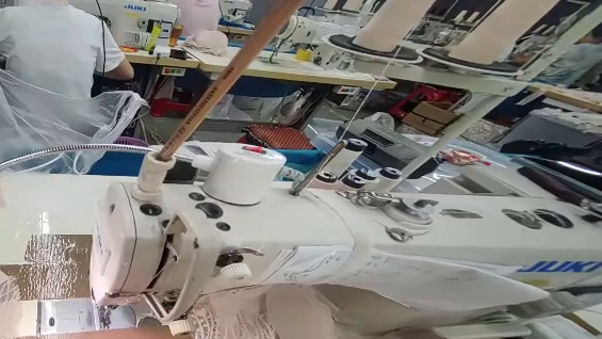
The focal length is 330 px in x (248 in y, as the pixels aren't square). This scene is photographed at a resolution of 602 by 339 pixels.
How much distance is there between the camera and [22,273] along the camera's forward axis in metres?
0.260

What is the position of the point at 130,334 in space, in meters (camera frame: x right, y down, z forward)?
(-0.148, 0.217, 0.278)

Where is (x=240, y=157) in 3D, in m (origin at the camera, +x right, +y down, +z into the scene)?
(-0.032, -0.011, 0.210)

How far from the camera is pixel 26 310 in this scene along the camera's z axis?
0.760ft

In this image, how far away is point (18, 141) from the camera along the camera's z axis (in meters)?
0.377

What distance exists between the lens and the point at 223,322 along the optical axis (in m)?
0.320

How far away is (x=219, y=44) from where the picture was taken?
1643 mm

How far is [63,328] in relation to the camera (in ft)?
0.792

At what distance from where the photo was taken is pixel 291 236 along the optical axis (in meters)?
0.218

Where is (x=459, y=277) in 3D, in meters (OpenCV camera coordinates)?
(0.109, 0.109, 0.322)

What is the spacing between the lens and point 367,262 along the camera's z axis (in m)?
0.259

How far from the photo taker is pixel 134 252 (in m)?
0.160
